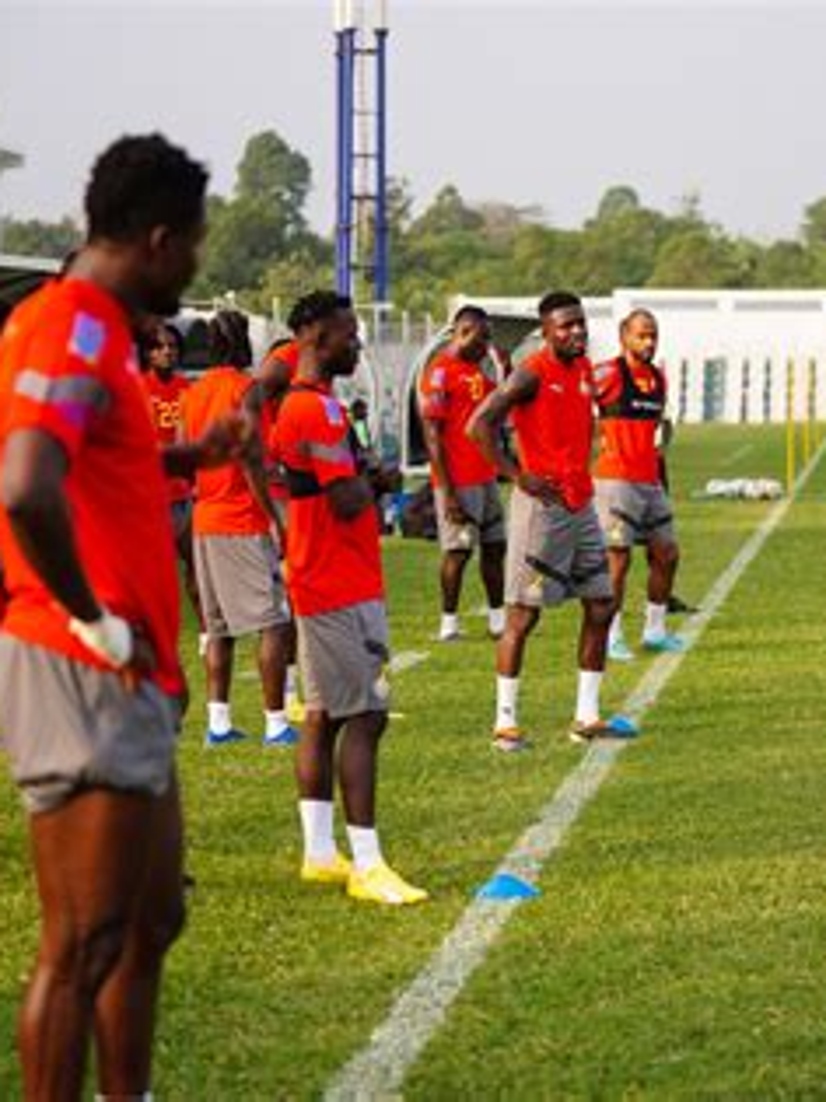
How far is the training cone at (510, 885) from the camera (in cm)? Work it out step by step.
Endpoints: (478, 889), (538, 893)
Actual span ≈ 19.8 cm
Span in the image = √((538 - 478)² + (893 - 889)²) = 60 px
Focal length ≈ 2600 px
Depth = focal length × actual span / span in the image = 2600 × 19.8 / 60 = 858.0 cm
